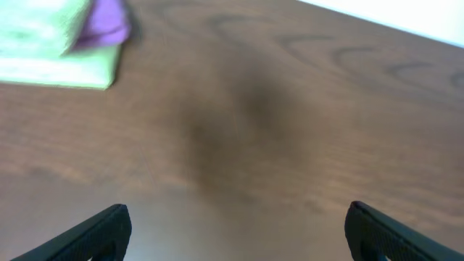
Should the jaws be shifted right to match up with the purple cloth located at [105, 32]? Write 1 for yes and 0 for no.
0

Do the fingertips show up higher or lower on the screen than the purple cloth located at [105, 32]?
lower

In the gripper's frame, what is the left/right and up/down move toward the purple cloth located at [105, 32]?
13.9 cm to the left, then 5.7 cm up

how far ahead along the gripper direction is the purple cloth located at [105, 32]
20.3 cm

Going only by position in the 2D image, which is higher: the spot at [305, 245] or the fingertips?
the fingertips

